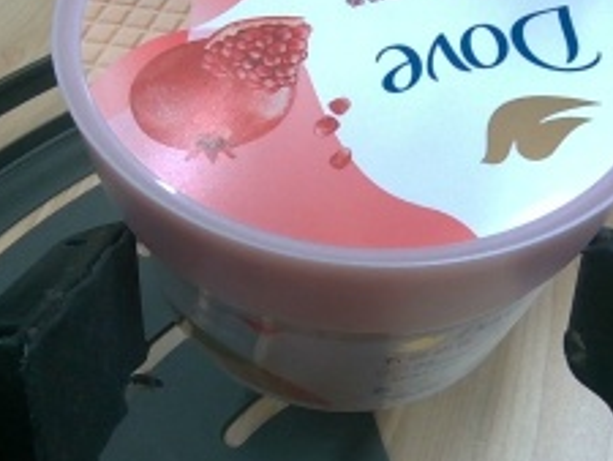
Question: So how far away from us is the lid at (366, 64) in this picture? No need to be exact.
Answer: 8 centimeters.

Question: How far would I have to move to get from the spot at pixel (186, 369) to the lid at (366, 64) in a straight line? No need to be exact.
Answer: 15 centimeters.

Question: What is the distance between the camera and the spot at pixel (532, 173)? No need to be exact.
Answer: 7 centimeters.

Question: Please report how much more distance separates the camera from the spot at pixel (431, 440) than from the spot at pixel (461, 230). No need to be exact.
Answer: 12 centimeters.

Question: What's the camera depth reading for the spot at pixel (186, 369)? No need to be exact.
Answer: 20 centimeters.

